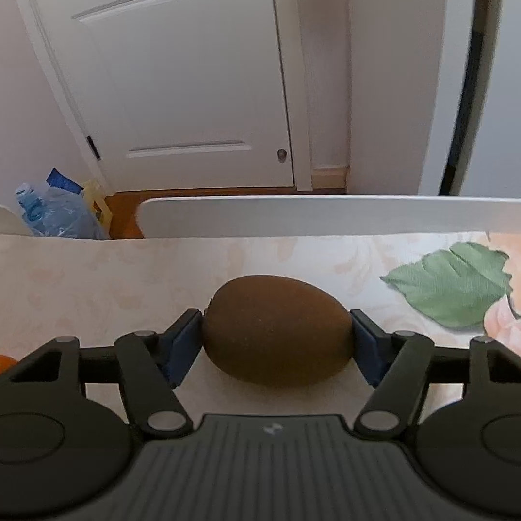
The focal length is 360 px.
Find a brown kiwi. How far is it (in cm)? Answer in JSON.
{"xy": [276, 331], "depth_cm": 11.6}
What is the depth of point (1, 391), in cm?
5.3
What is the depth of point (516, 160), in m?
0.222
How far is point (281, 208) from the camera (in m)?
0.182
